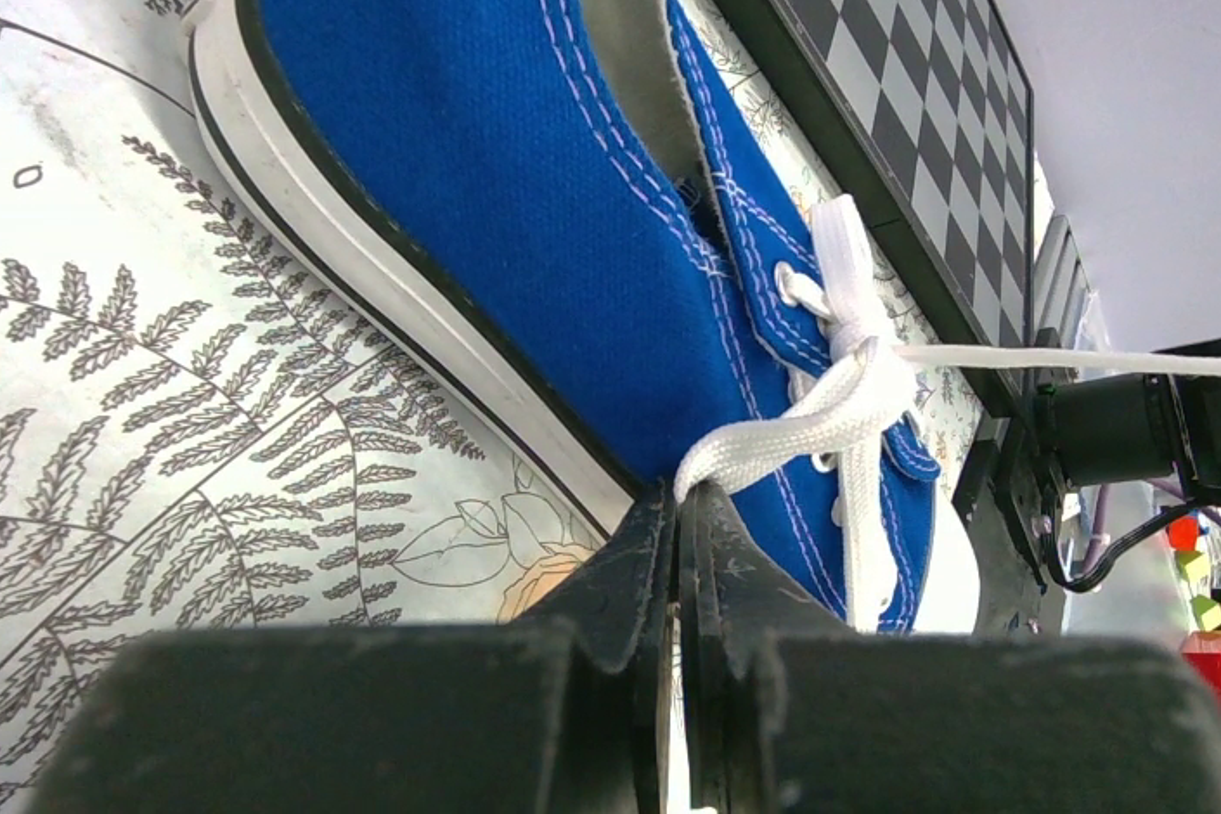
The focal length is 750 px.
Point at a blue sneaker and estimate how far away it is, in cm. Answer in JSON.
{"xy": [482, 139], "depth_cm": 11.1}
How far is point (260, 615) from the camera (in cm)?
11.6
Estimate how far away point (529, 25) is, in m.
0.106
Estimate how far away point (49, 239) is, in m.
0.105
